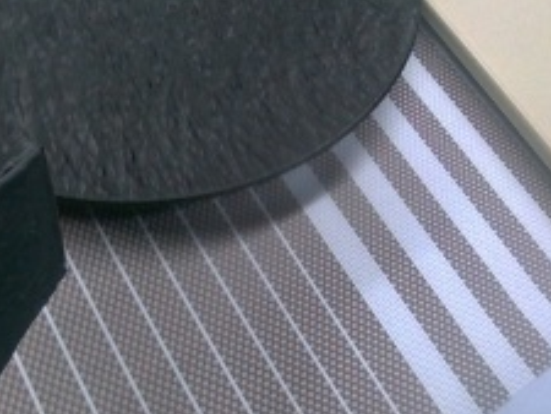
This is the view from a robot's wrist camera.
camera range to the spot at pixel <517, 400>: 16.8 cm
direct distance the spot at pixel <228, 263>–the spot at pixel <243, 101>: 5.7 cm
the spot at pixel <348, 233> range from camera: 18.6 cm
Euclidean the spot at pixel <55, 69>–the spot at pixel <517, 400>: 19.3 cm
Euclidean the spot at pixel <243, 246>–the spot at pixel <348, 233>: 3.7 cm
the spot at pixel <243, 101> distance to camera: 18.8 cm
